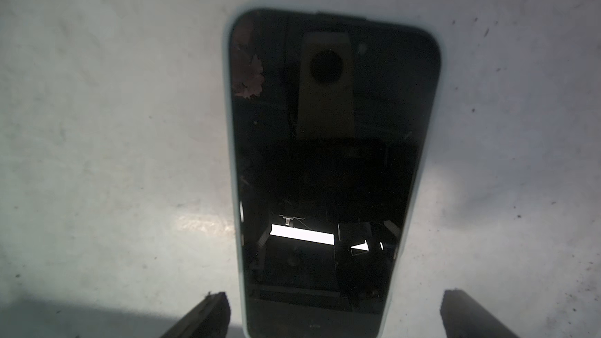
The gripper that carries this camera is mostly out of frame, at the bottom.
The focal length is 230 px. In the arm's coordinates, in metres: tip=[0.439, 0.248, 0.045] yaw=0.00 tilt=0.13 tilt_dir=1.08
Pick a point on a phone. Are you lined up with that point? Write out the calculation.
Phone: at (303, 143)
Spot straight below the gripper: (338, 279)
Error right in the picture: about -0.015 m
Error up in the picture: about 0.063 m
Picture right, in the arm's axes = (cos(yaw), sin(yaw)) = (cos(0.00), sin(0.00)) = (1.000, 0.000)
Picture up, in the arm's axes = (-sin(yaw), cos(yaw)) = (0.000, 1.000)
Move = error right * picture right + error up * picture up = -0.015 * (1.000, 0.000) + 0.063 * (0.000, 1.000) = (-0.015, 0.063) m
Target = tip + move = (0.439, 0.248) + (-0.015, 0.063) = (0.424, 0.311) m
Length of the move = sqrt((-0.015)^2 + 0.063^2) = 0.065 m
Lined up (within 0.02 m)? 0.065 >= 0.02, so no
